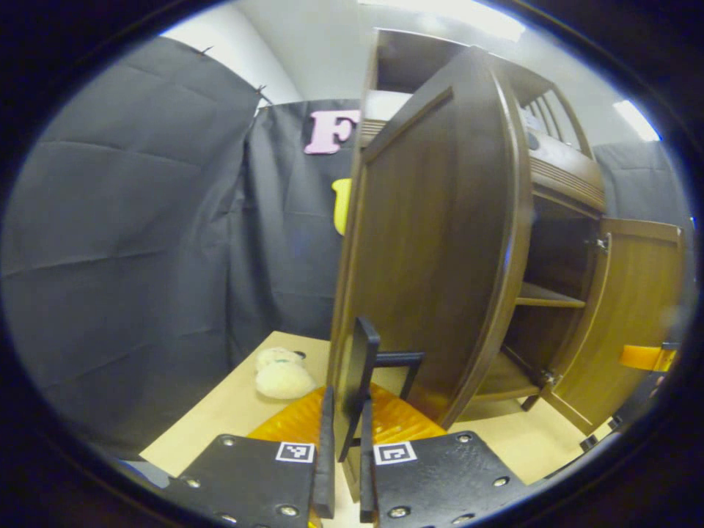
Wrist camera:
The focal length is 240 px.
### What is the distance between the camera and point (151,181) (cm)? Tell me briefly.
The z-distance from the camera to point (151,181) is 61.5 cm.

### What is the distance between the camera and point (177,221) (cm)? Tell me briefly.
The z-distance from the camera to point (177,221) is 79.9 cm.

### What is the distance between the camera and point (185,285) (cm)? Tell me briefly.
The z-distance from the camera to point (185,285) is 86.3 cm.

